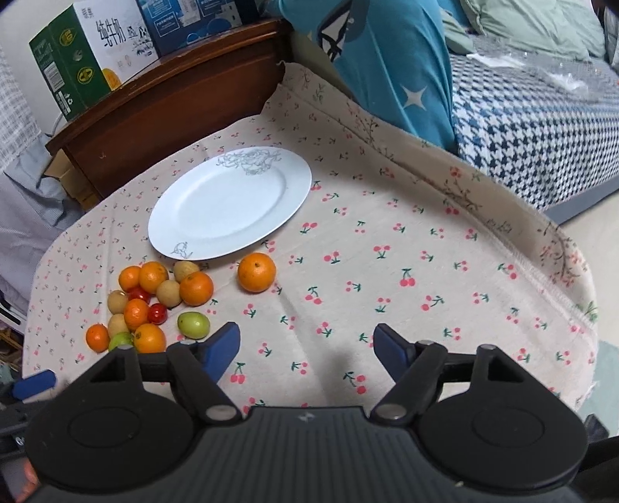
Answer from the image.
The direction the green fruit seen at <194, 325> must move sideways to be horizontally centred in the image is right.
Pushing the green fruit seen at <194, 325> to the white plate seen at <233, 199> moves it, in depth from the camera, farther
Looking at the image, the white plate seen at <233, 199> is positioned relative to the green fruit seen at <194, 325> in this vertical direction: up.
